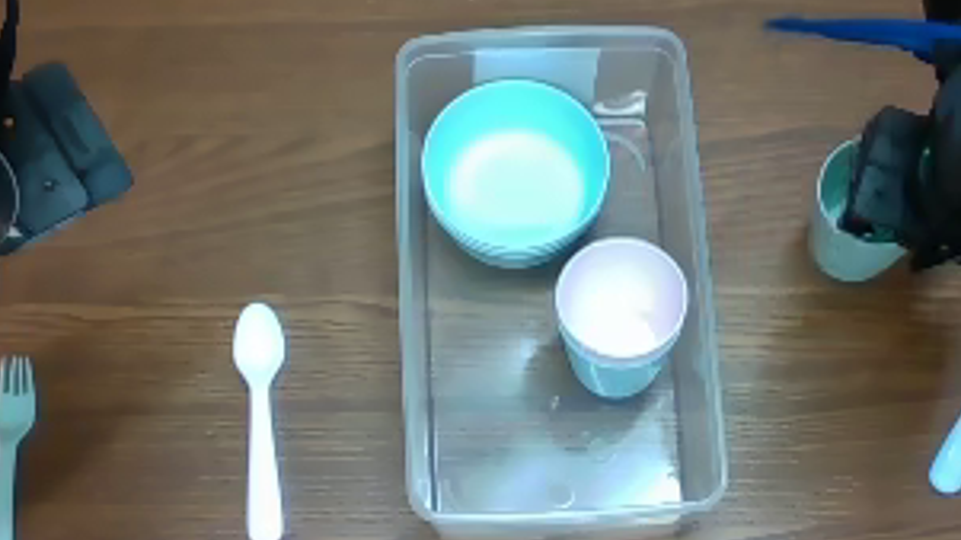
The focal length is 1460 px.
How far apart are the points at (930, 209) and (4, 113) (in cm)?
46.6
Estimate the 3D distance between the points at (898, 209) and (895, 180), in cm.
1.6
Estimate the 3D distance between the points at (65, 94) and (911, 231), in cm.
44.5
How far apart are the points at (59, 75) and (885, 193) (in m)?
0.435
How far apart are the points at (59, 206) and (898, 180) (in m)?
0.441
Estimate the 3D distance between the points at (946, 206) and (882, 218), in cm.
4.7
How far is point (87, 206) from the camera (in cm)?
66.2
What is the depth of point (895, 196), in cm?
79.7
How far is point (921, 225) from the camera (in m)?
0.794
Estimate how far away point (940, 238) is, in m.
0.792
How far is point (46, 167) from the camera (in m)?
0.657
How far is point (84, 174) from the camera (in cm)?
68.0
